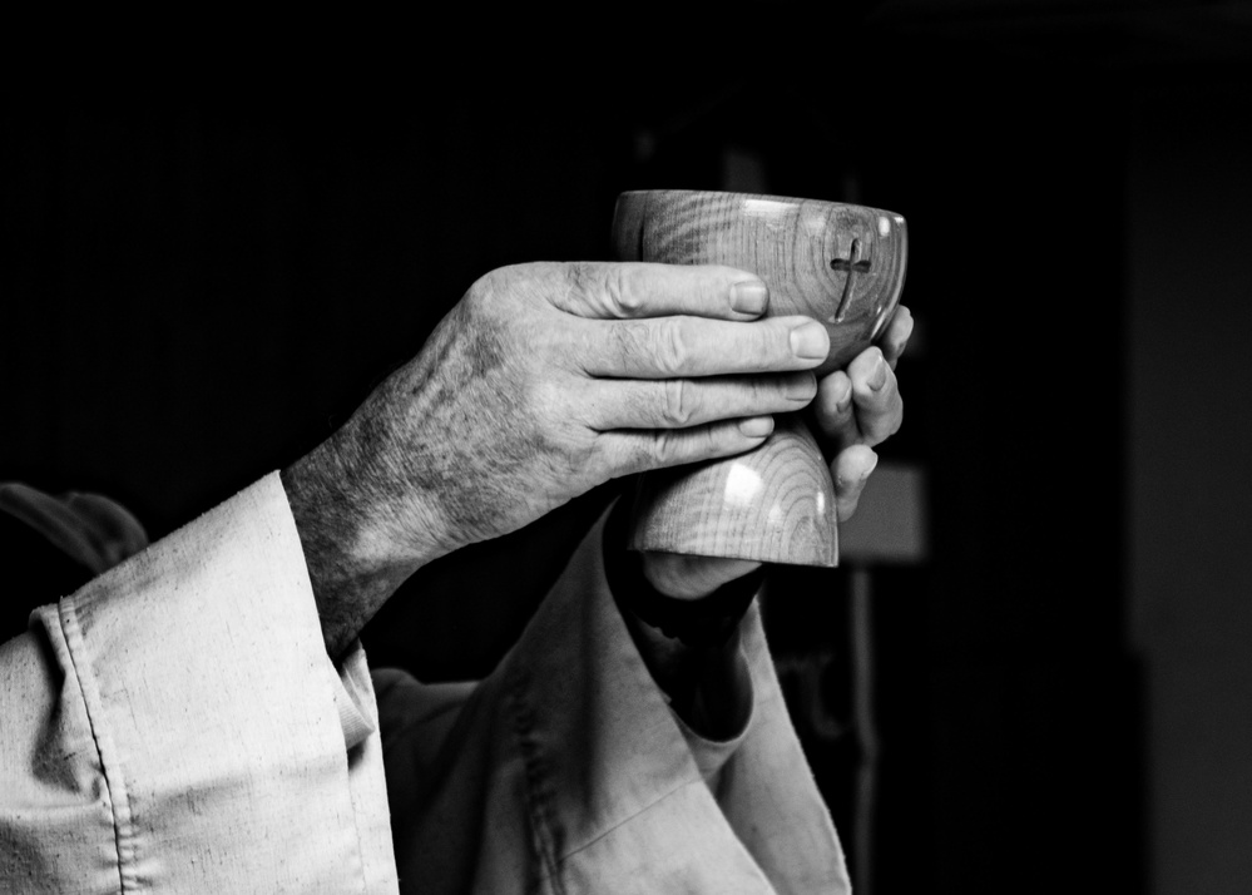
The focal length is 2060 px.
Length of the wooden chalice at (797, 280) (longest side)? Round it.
14 centimetres.

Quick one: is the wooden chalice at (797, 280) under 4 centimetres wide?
No.

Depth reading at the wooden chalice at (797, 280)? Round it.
78 centimetres.

